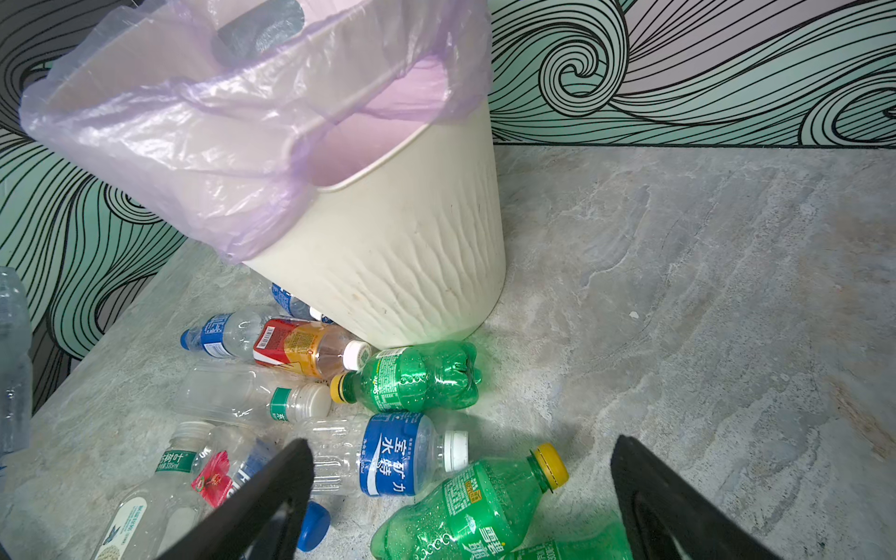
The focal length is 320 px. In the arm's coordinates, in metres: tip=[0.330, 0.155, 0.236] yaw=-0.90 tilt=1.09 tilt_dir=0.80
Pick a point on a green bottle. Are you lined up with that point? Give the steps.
Green bottle: at (471, 520)
Going straight down, the gripper lands at: (513, 489)
Error right in the picture ~ -0.032 m
Error up in the picture ~ -0.018 m
Picture right, in the arm's axes = (cos(yaw), sin(yaw)) = (cos(-0.90), sin(-0.90)) = (0.622, -0.783)
Picture up, in the arm's axes = (-sin(yaw), cos(yaw)) = (0.783, 0.622)
Move = error right * picture right + error up * picture up = -0.032 * (0.622, -0.783) + (-0.018) * (0.783, 0.622) = (-0.034, 0.014) m
Target = tip + move = (0.330, 0.155) + (-0.034, 0.014) = (0.296, 0.169) m
Distance to move = sqrt((-0.034)**2 + 0.014**2) = 0.037 m
Lined up (within 0.02 m)? 0.037 >= 0.02, so no
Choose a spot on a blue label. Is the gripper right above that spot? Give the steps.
Blue label: at (390, 436)
Going straight down, the gripper lands at: (513, 489)
Error right in the picture ~ -0.101 m
Error up in the picture ~ 0.037 m
Picture right, in the arm's axes = (cos(yaw), sin(yaw)) = (cos(-0.90), sin(-0.90)) = (0.622, -0.783)
Picture up, in the arm's axes = (-sin(yaw), cos(yaw)) = (0.783, 0.622)
Move = error right * picture right + error up * picture up = -0.101 * (0.622, -0.783) + 0.037 * (0.783, 0.622) = (-0.034, 0.102) m
Target = tip + move = (0.330, 0.155) + (-0.034, 0.102) = (0.296, 0.257) m
Distance to move = sqrt((-0.034)**2 + 0.102**2) = 0.108 m
Lined up (within 0.02 m)? 0.108 >= 0.02, so no
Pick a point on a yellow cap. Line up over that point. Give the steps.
Yellow cap: at (549, 459)
Going straight down, the gripper lands at: (513, 489)
Error right in the picture ~ 0.029 m
Error up in the picture ~ 0.018 m
Picture right, in the arm's axes = (cos(yaw), sin(yaw)) = (cos(-0.90), sin(-0.90)) = (0.622, -0.783)
Picture up, in the arm's axes = (-sin(yaw), cos(yaw)) = (0.783, 0.622)
Move = error right * picture right + error up * picture up = 0.029 * (0.622, -0.783) + 0.018 * (0.783, 0.622) = (0.032, -0.012) m
Target = tip + move = (0.330, 0.155) + (0.032, -0.012) = (0.362, 0.143) m
Distance to move = sqrt(0.032**2 + (-0.012)**2) = 0.034 m
Lined up before moving (within 0.02 m)? 0.034 >= 0.02, so no
